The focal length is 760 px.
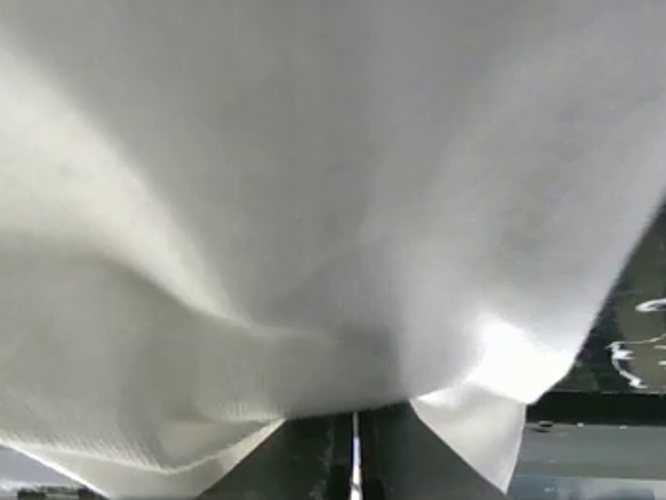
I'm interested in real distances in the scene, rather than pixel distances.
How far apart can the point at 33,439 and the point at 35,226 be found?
0.03 m

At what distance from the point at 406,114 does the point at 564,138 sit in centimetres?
1.5

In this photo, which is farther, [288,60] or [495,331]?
[495,331]

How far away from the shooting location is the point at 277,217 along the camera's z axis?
0.262ft

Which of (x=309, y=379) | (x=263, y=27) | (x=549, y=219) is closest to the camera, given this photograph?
(x=263, y=27)

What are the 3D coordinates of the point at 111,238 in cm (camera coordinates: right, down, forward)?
(-2.5, -0.1, 8.7)

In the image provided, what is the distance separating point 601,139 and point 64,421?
0.07 m

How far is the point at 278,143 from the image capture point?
0.230 ft

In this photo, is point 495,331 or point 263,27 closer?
point 263,27

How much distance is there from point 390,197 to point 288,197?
1.0cm

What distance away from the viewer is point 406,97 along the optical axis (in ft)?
0.21

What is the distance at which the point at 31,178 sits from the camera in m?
0.08

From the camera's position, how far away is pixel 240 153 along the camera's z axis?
0.07m

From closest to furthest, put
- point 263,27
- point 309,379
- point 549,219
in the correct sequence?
point 263,27 < point 549,219 < point 309,379

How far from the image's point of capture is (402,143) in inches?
2.75

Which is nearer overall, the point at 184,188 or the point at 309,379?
the point at 184,188

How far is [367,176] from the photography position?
0.07 meters

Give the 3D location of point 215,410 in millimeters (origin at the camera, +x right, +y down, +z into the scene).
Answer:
(-16, 22, 105)

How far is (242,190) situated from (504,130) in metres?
0.03

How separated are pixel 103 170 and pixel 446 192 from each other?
3.4cm

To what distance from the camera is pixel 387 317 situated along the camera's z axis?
97 mm

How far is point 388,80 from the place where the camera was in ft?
0.20

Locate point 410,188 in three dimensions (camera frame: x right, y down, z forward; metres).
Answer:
(0.008, -0.006, 0.076)
